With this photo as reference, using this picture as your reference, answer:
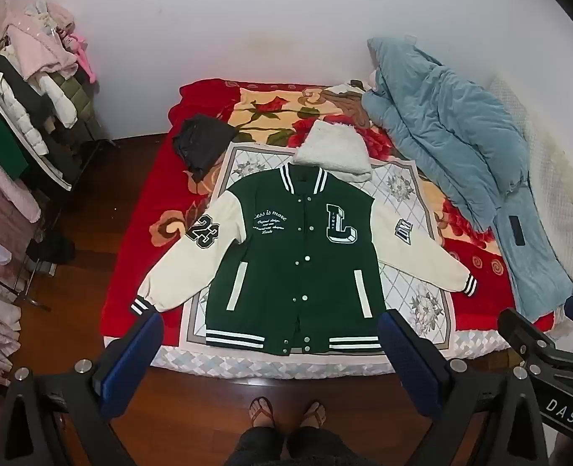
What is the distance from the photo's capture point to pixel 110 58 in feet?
3.366

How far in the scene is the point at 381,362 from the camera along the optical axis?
661mm

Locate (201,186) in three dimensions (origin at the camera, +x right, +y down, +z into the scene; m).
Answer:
(-0.319, -0.178, 0.927)

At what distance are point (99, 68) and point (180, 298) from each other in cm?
156.9

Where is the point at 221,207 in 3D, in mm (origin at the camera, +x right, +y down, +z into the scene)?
(-225, -88, 865)

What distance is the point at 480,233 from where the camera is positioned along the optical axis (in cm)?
91.3

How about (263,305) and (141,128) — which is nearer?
(263,305)

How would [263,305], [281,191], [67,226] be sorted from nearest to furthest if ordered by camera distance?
1. [263,305]
2. [281,191]
3. [67,226]

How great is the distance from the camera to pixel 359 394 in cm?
96.0

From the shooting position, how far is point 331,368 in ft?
2.192

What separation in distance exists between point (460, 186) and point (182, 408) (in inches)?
61.67

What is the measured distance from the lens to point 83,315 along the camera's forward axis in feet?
3.366

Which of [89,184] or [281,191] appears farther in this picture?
[89,184]

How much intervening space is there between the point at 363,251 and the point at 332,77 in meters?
1.099

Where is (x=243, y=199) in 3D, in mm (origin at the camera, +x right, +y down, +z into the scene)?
(-147, -114, 874)

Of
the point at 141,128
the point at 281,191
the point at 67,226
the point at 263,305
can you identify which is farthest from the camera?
the point at 141,128

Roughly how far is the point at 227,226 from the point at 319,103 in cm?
88.4

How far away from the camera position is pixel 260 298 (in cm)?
70.4

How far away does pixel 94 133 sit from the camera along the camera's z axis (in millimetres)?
1505

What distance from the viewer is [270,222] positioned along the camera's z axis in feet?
2.791

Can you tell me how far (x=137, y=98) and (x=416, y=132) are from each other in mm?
1692

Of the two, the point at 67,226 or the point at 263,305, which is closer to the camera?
the point at 263,305

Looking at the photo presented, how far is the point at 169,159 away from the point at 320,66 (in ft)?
3.288
